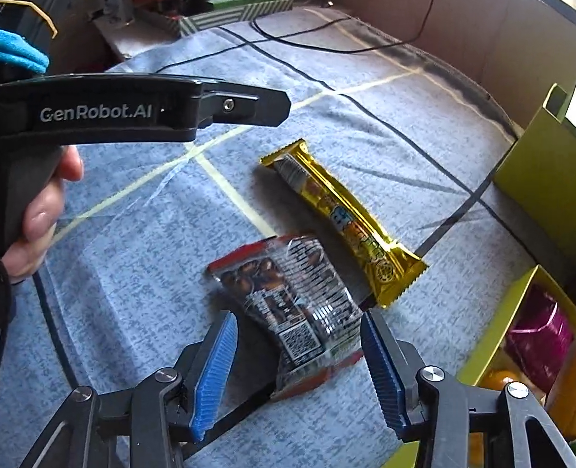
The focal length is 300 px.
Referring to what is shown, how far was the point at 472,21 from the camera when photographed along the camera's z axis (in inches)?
13.56

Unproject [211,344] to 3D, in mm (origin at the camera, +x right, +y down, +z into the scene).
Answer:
(-25, 36, 90)

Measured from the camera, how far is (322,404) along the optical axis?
0.441ft

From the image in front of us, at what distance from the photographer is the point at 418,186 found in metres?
0.219

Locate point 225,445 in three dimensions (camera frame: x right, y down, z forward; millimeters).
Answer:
(-32, 105, 119)

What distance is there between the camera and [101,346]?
13.9 cm

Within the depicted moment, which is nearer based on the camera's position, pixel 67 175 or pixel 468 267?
pixel 67 175

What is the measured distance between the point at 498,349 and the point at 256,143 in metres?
0.225

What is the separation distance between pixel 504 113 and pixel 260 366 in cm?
39.7

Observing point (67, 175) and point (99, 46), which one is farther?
point (99, 46)

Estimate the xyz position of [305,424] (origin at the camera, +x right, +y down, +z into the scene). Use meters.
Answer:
(0.008, 0.096, 0.128)

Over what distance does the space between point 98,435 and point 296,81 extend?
32.4cm

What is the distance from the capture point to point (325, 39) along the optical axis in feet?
1.204

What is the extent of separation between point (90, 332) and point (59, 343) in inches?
1.03

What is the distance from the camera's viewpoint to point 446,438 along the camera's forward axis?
0.047 meters

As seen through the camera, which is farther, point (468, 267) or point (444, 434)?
point (468, 267)

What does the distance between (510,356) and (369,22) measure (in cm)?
64.2

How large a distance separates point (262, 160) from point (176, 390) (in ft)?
0.569

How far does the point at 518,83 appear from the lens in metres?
0.347

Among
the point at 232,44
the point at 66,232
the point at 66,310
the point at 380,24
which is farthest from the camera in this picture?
the point at 380,24

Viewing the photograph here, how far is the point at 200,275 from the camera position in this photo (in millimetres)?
169

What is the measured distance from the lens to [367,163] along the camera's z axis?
226mm

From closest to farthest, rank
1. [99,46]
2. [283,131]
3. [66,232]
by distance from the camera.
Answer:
[66,232], [283,131], [99,46]
